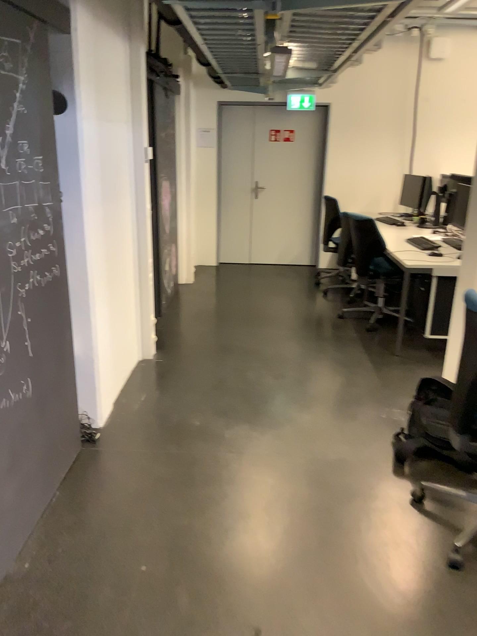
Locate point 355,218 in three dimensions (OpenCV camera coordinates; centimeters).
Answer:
(104, -82, 469)

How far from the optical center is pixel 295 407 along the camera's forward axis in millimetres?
3281

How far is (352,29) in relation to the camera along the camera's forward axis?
302cm

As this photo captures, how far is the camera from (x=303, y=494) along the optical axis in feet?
8.13

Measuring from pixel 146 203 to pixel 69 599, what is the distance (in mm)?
2613

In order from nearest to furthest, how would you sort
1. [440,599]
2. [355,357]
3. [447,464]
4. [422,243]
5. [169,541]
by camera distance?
[440,599] < [169,541] < [447,464] < [355,357] < [422,243]

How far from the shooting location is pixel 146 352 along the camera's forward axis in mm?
3938

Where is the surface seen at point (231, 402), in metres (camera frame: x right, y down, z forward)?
(-0.04, 0.57, 3.33)

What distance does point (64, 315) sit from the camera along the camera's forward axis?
2.46 metres

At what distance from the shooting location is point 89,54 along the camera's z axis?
2.56 m

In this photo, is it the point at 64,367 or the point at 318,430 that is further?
the point at 318,430

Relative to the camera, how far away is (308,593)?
1.93 meters

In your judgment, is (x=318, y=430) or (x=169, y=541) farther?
(x=318, y=430)

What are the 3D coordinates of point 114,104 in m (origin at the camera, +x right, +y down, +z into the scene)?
(-0.71, -1.19, 3.05)

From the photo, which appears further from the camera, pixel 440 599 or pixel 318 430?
pixel 318 430

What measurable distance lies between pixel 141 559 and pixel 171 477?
0.54 meters

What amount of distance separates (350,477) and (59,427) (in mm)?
1416

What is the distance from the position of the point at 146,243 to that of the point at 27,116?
190 centimetres

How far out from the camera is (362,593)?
1.94 meters

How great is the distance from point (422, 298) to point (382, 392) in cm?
119

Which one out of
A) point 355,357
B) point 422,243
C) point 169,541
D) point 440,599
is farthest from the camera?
point 422,243

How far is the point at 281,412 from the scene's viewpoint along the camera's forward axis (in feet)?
10.6

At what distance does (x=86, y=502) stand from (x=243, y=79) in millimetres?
3753
